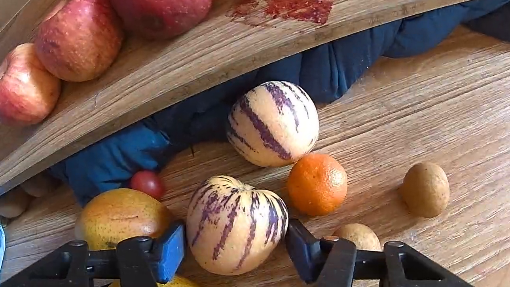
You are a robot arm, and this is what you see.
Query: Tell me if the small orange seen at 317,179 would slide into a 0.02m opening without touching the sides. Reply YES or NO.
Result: NO
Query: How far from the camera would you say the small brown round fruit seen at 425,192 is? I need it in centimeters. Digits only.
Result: 12.5
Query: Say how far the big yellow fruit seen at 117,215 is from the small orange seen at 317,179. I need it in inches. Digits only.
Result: 4.4
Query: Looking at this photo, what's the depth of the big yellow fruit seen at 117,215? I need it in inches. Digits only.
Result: 6.2
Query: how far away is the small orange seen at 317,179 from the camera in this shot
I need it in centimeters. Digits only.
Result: 14.6
